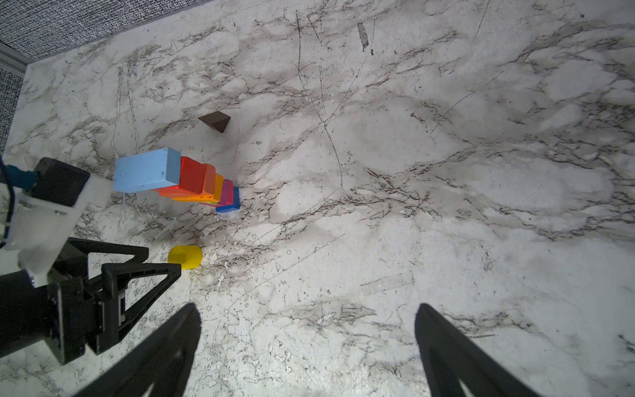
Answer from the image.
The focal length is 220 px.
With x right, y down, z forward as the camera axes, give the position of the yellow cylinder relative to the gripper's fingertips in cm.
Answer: (-15.9, 2.9, 19.7)
